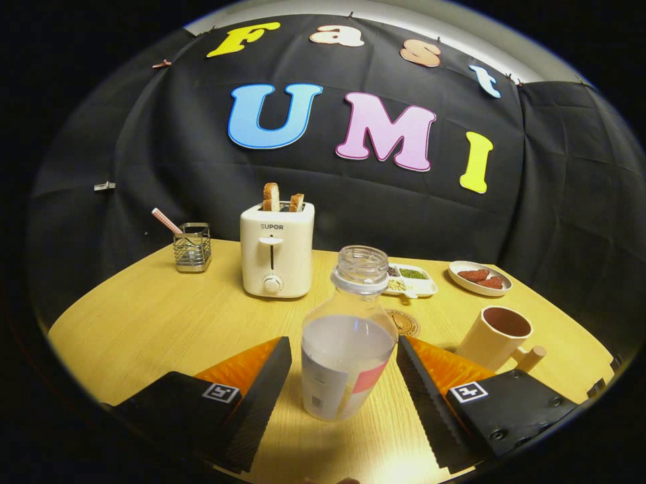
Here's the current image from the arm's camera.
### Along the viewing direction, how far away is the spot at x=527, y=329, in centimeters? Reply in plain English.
The spot at x=527, y=329 has a depth from the camera of 15.4 cm.

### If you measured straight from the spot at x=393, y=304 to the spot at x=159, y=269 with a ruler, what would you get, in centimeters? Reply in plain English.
As the crow flies, the spot at x=393, y=304 to the spot at x=159, y=269 is 50.9 cm.

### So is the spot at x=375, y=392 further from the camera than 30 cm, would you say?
Nope

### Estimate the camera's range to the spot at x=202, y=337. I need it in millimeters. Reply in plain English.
From the lens, the spot at x=202, y=337 is about 234 mm away.

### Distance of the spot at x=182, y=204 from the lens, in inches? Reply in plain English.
Looking through the camera, the spot at x=182, y=204 is about 24.6 in away.

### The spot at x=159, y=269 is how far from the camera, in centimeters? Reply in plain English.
The spot at x=159, y=269 sits 39.6 cm from the camera.

